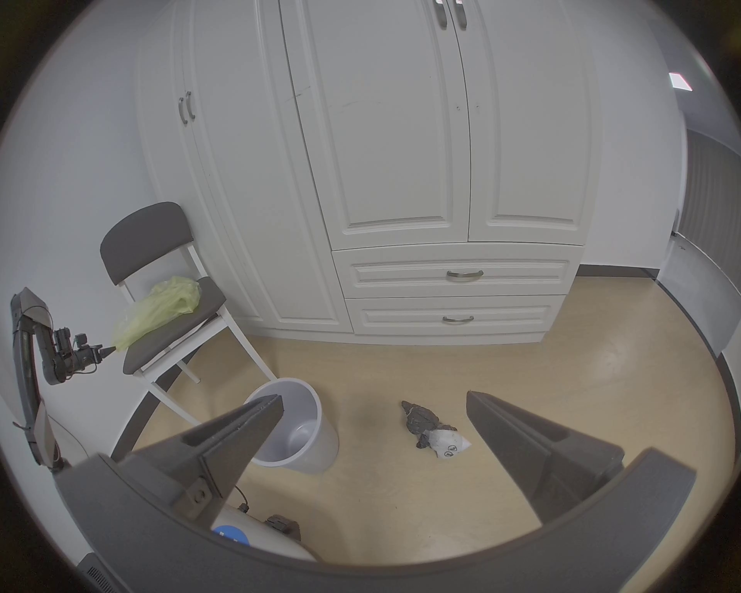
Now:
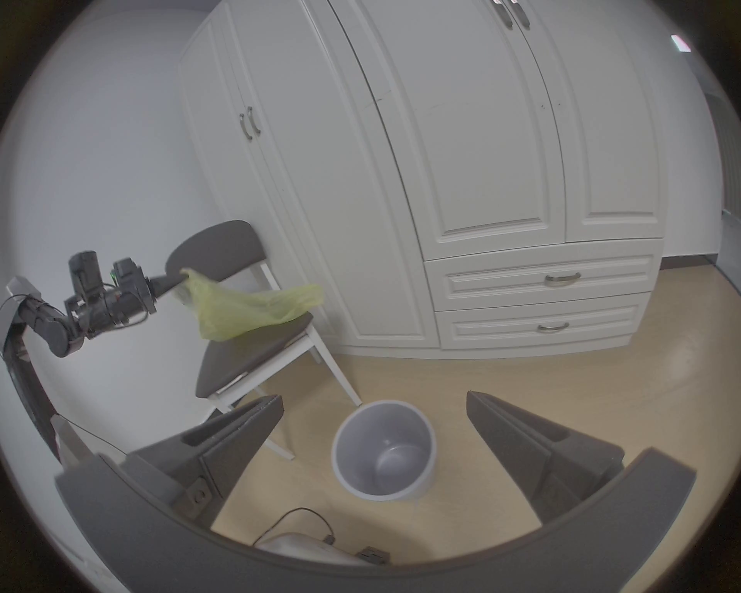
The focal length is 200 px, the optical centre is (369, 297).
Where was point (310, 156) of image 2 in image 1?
[234, 145]
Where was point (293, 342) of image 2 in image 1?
[208, 322]
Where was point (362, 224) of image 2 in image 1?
[277, 212]
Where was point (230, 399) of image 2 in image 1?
[154, 376]
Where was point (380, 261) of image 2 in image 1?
[293, 249]
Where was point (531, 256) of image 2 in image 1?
[432, 252]
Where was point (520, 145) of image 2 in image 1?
[426, 146]
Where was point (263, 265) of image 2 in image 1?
[190, 247]
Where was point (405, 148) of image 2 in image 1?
[316, 144]
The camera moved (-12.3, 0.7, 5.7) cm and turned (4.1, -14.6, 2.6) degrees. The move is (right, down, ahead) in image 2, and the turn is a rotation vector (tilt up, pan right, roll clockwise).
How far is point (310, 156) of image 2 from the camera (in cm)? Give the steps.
Match in image 1: (234, 145)
Lens distortion: too large to triangulate
Estimated depth ≈ 48.6 cm
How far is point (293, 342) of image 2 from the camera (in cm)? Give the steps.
Match in image 1: (208, 322)
Lens distortion: too large to triangulate
Estimated depth ≈ 53.2 cm
